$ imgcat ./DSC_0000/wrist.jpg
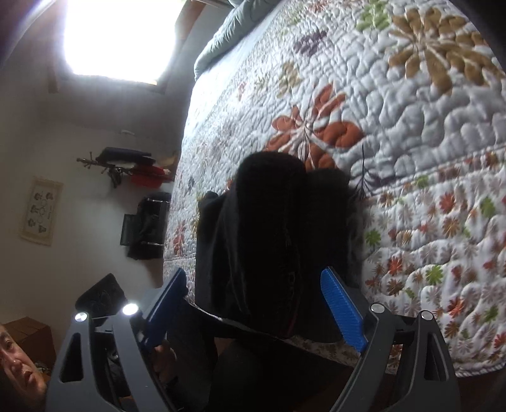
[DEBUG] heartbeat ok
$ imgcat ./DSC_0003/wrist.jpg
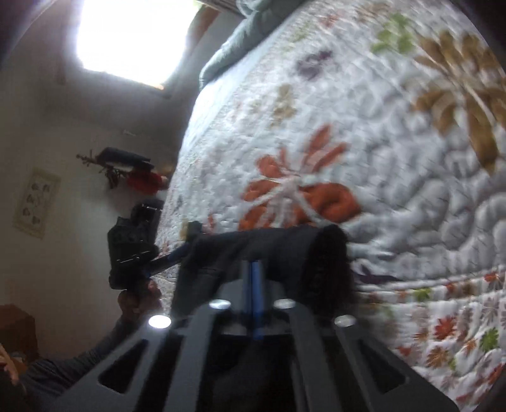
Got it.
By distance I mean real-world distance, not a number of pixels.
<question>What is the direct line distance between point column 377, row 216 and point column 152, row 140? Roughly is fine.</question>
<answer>About 3.2 metres.</answer>
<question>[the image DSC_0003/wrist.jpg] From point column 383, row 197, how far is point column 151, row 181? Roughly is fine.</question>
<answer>About 2.6 metres.</answer>
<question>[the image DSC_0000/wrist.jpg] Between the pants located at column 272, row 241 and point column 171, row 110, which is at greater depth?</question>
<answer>Point column 171, row 110.</answer>
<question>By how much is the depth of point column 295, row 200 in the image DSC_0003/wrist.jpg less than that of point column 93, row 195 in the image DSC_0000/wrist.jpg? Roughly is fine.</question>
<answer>1.8 metres.</answer>
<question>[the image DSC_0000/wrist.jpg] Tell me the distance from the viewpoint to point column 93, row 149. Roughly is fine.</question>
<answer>About 2.0 metres.</answer>
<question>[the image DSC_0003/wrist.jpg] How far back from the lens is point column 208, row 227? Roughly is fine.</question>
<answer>About 0.3 metres.</answer>
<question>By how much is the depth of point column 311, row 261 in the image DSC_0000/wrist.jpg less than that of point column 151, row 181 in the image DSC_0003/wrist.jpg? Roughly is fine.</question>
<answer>2.2 metres.</answer>
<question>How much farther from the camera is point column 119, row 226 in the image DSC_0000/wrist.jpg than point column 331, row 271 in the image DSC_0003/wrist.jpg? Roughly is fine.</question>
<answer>2.0 metres.</answer>
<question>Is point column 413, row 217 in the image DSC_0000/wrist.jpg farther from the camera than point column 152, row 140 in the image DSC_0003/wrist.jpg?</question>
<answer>No.</answer>
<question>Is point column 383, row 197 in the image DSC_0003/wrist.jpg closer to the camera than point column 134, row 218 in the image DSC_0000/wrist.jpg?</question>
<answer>Yes.</answer>
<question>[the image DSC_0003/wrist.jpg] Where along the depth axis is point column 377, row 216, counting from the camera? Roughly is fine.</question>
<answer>About 0.1 metres.</answer>
